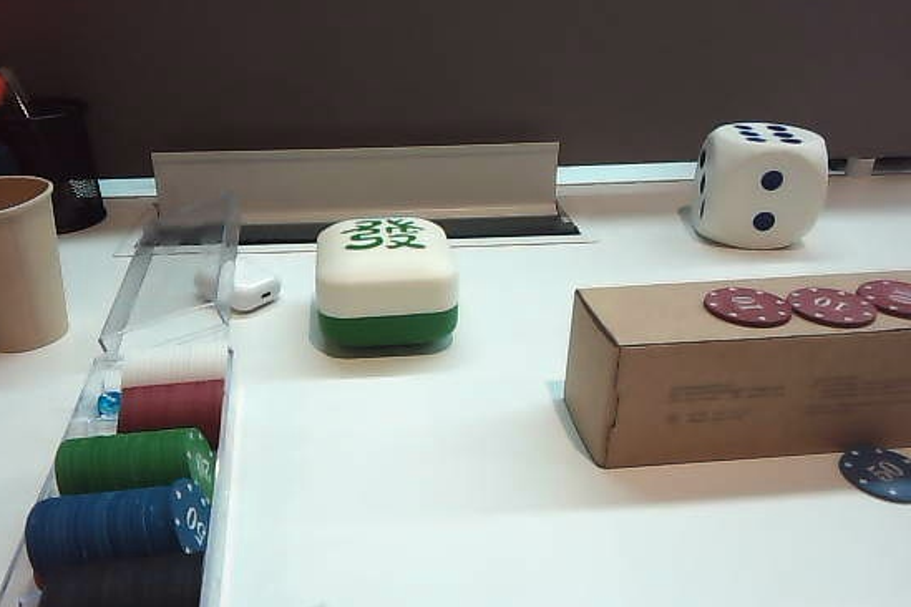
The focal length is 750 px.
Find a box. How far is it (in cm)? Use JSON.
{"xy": [669, 383], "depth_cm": 34.7}
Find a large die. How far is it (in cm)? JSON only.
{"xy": [762, 171], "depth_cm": 57.1}
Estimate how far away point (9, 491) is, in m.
0.36
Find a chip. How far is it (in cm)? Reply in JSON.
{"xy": [832, 307], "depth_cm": 35.9}
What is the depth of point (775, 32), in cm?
68.3
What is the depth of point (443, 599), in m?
0.30
